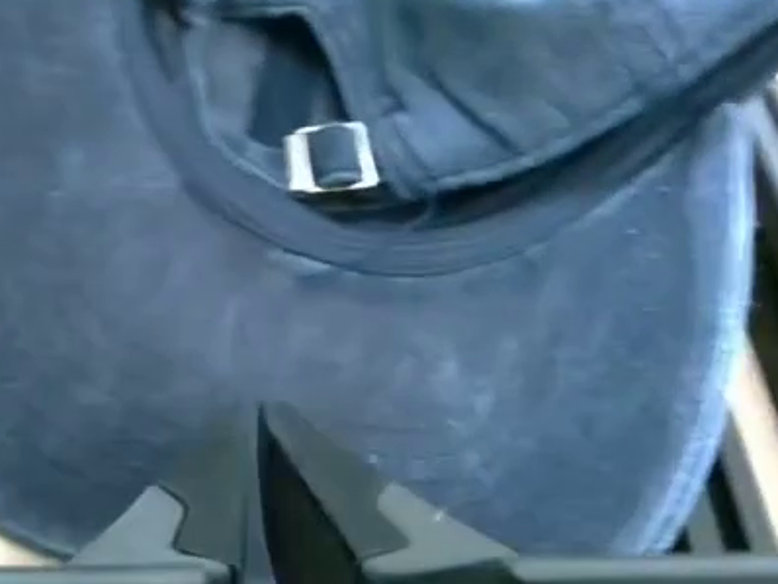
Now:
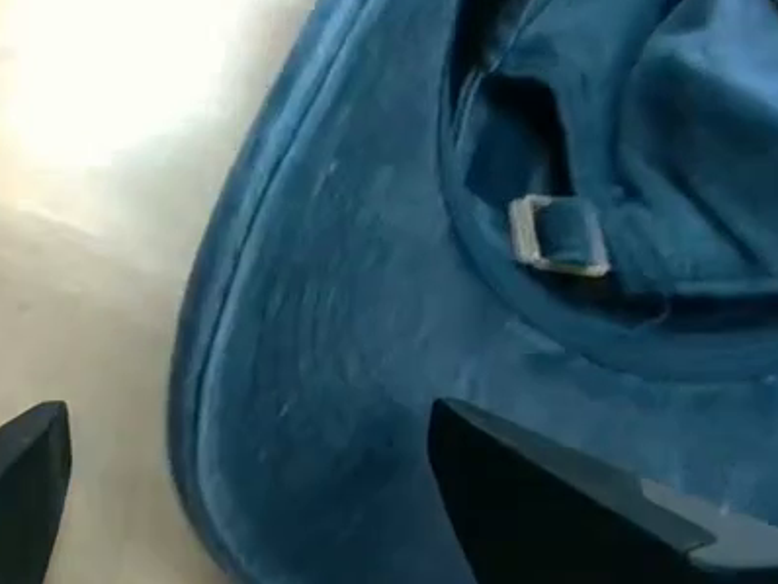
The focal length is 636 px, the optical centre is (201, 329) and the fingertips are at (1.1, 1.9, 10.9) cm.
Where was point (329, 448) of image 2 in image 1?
[88, 405]
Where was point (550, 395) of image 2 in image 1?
[321, 314]
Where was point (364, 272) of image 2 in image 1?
[80, 247]
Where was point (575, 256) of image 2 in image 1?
[345, 176]
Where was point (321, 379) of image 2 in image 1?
[56, 352]
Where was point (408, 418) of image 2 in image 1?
[174, 366]
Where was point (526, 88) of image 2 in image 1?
[291, 23]
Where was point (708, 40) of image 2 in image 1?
out of view
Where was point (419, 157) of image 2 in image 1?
[121, 127]
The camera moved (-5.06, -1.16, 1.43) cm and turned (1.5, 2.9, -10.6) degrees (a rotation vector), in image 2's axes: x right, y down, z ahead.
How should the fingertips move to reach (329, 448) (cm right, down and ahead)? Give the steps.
In image 1: (88, 405)
Lens distortion: small
Without the rotation = (88, 405) rotated by (-1.5, -2.9, 10.6) degrees = (40, 397)
Shift in x = 40 - 329 = -289 px
Pixels from centre = 40 - 201 = -161 px
Depth = (focal length * move right - pixels from centre * move ahead) / shift = (636 * (-5.06) - (-161) * 1.43) / (-289) = (-3218.16 - (-230.23)) / (-289) = -2987.93 / (-289) = 10.3 cm
Right of the camera = (x - centre x) * depth / focal length = (329 - 201) * 10.3 / 636 = 2.1 cm
Down from the camera = (y - centre y) * depth / focal length = (448 - 329) * 10.3 / 636 = 1.9 cm
From the fingertips = (right, down, depth) - fingertips = (2.1, 1.9, 10.3) - (1.1, 1.9, 10.9) = (1.0, 0.0, -0.6) cm
If I closed now, would that point be between the fingertips? yes
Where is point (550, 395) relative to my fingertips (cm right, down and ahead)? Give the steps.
In image 1: (321, 314)
Lens distortion: small
Without the rotation = (321, 314) rotated by (-1.5, -2.9, 10.6) degrees = (287, 350)
Shift in x = 287 - 550 = -263 px
Pixels from centre = 287 - 201 = 86 px
Depth = (focal length * move right - pixels from centre * move ahead) / shift = (636 * (-5.06) - 86 * 1.43) / (-263) = (-3218.16 - 122.98) / (-263) = -3341.14 / (-263) = 12.7 cm
Right of the camera = (x - centre x) * depth / focal length = (550 - 201) * 12.7 / 636 = 7.0 cm
Down from the camera = (y - centre y) * depth / focal length = (395 - 329) * 12.7 / 636 = 1.3 cm
From the fingertips = (right, down, depth) - fingertips = (7.0, 1.3, 12.7) - (1.1, 1.9, 10.9) = (5.9, -0.6, 1.8) cm
If I closed now, would that point be between the fingertips? no
